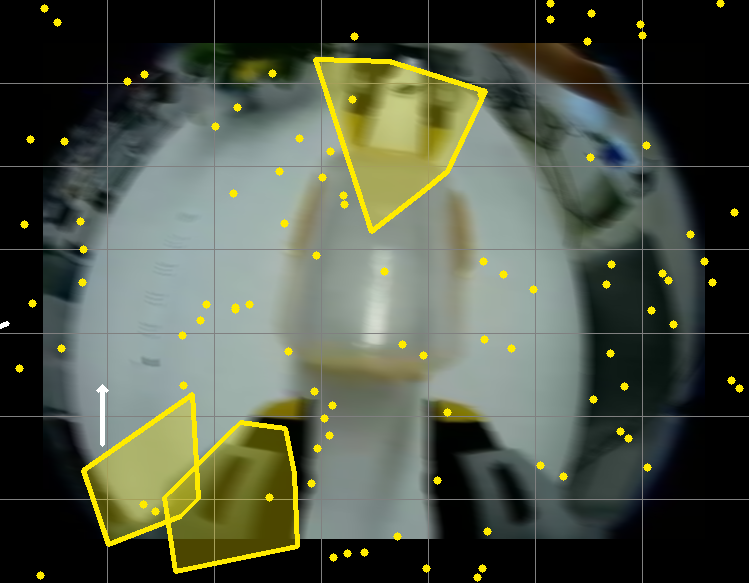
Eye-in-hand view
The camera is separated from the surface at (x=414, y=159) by 0.27 metres.
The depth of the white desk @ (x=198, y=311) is 0.18 metres.
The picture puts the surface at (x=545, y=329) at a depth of 0.20 metres.
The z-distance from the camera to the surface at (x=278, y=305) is 0.19 metres.
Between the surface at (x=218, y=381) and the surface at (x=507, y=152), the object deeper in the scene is the surface at (x=507, y=152).
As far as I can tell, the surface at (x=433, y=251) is 0.22 metres from the camera.
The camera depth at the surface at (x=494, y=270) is 0.22 metres.
